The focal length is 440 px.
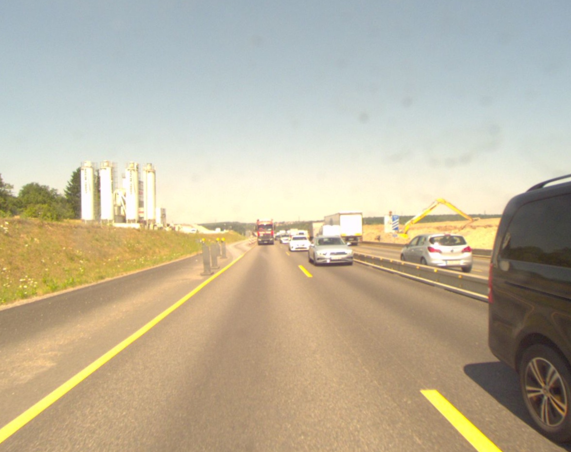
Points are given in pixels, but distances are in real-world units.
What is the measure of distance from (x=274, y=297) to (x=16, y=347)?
245 inches

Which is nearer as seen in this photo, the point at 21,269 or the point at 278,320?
the point at 278,320

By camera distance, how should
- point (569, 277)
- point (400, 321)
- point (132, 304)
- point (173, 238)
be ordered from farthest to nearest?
point (173, 238)
point (132, 304)
point (400, 321)
point (569, 277)

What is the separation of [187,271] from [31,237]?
9118 millimetres

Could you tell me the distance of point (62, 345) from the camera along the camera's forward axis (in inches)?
276

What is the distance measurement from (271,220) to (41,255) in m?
50.0

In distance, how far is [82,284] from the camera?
1752 centimetres

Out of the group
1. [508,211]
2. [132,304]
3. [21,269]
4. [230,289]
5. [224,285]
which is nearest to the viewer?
[508,211]

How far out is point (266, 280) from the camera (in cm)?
1626

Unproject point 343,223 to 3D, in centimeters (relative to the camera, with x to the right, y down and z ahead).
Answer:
(628, -25, 5021)

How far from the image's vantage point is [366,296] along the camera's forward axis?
11.5 metres

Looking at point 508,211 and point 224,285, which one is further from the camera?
point 224,285

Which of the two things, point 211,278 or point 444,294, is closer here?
point 444,294

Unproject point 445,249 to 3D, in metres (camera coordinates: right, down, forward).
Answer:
(5.19, 0.78, 14.82)

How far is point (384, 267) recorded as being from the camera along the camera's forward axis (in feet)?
58.0

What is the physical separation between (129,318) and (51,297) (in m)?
6.32

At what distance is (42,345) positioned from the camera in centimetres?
705

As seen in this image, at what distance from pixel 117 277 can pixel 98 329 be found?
13084 mm

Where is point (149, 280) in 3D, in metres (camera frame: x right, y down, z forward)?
(-5.62, 2.21, 17.73)

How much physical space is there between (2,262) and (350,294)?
15045 mm

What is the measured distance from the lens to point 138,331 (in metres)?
7.96

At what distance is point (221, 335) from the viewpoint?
7448 mm

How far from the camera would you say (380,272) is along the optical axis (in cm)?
1651
